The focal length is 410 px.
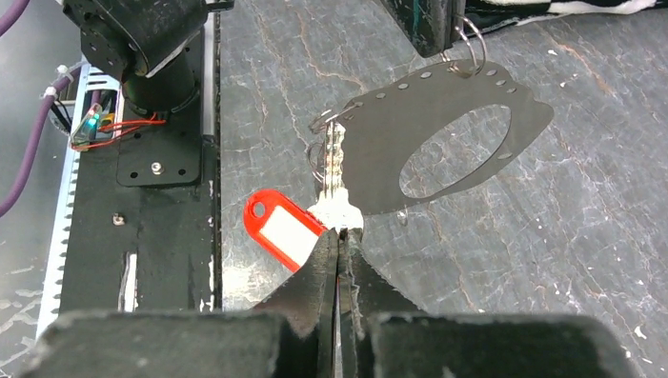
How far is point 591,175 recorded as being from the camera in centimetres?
40.9

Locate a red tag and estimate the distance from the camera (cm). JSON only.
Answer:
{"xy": [282, 230], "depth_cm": 15.8}

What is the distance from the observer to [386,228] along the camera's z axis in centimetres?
36.4

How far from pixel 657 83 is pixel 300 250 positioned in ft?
1.73

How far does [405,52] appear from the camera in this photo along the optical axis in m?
0.46

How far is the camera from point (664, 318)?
352mm

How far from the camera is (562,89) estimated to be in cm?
45.5

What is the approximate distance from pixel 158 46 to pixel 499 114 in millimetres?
330

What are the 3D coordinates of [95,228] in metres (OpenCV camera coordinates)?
(-0.195, 0.032, 0.340)

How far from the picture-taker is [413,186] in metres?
0.39

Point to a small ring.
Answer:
(463,36)

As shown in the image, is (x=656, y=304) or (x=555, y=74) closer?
(x=656, y=304)

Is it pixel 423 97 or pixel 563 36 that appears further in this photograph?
pixel 563 36

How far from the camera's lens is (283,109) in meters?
0.41

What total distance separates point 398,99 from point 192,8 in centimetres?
20.9

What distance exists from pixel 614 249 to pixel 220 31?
1.482ft

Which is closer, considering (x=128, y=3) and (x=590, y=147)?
(x=128, y=3)

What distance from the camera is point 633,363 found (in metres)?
0.33

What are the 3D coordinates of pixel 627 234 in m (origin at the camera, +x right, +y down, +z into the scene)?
(0.281, 0.044, 0.384)

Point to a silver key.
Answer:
(334, 181)
